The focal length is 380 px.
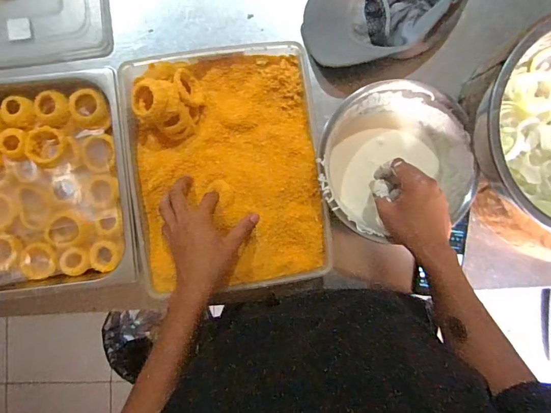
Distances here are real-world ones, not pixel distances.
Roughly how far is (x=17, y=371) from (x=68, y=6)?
1470mm

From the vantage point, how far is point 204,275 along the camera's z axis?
0.487 metres

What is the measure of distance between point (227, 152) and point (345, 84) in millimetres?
224

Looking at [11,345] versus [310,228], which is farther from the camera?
[11,345]

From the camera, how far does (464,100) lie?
60.9cm

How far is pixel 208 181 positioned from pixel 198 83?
6.07 inches

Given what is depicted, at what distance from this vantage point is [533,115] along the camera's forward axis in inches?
21.08

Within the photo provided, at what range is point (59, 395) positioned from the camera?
1565 millimetres

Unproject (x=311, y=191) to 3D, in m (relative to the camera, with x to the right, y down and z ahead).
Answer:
(0.055, -0.023, 0.568)

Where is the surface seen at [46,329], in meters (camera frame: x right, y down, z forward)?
(-0.937, 0.505, 1.534)

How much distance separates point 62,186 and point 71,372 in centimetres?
135.2

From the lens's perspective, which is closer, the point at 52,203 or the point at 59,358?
the point at 52,203

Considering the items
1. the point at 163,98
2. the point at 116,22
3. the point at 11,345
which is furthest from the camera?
the point at 11,345

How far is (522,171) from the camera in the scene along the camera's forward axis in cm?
52.0

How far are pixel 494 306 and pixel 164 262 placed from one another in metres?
1.626

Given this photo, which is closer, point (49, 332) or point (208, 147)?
point (208, 147)

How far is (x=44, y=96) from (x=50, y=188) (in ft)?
0.449

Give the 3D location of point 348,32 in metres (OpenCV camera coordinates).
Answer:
(0.114, -0.273, 0.589)

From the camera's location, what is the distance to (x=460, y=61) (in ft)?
2.116

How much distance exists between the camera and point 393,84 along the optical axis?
0.540m

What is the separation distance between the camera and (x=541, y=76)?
1.736ft

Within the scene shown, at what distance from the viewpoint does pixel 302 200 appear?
0.575m

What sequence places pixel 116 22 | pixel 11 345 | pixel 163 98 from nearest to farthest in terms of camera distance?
pixel 163 98 < pixel 116 22 < pixel 11 345
